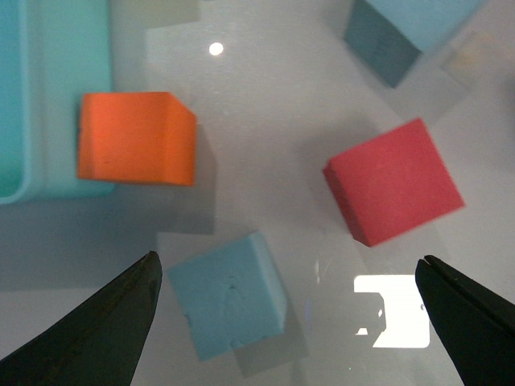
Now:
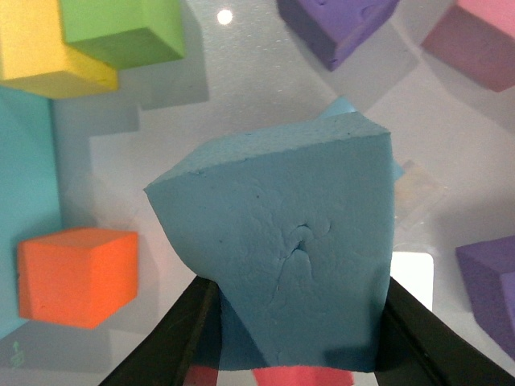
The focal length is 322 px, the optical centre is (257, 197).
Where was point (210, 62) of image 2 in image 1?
out of view
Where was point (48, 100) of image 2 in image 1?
out of view
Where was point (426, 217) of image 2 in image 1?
[496, 83]
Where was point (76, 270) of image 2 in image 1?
[149, 117]
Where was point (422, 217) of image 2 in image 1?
[492, 84]
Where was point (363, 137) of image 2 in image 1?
moved
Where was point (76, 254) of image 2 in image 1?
[150, 100]
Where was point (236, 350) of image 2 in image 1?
moved
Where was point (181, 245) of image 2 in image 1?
moved
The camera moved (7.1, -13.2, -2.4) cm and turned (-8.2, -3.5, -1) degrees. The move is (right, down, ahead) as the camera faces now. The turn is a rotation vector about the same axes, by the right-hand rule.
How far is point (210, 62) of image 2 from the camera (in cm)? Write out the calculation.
Match in image 1: out of view, so can't triangulate
Depth by eye ≈ 25.8 cm
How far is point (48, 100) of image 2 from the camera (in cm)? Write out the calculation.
Match in image 1: out of view, so can't triangulate
Depth by eye ≈ 27.7 cm
